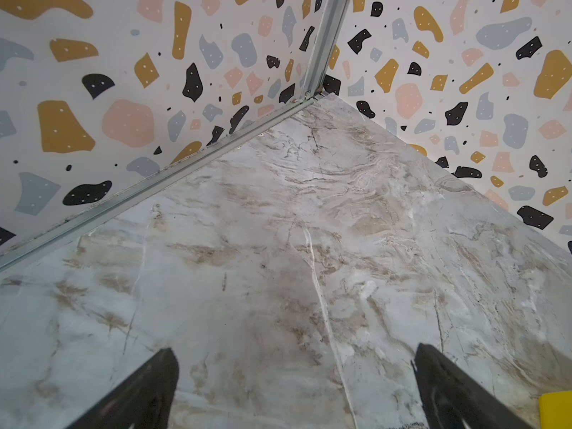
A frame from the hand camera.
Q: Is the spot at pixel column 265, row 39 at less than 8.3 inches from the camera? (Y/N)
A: N.
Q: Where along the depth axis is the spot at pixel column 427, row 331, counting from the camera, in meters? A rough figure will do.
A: 0.25 meters.
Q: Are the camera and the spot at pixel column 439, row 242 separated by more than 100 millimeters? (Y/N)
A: Y.
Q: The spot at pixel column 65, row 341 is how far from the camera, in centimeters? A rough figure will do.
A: 18 centimeters.
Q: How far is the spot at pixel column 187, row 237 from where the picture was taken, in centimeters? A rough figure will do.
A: 25 centimeters.
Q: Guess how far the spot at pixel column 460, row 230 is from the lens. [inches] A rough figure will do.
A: 14 inches.
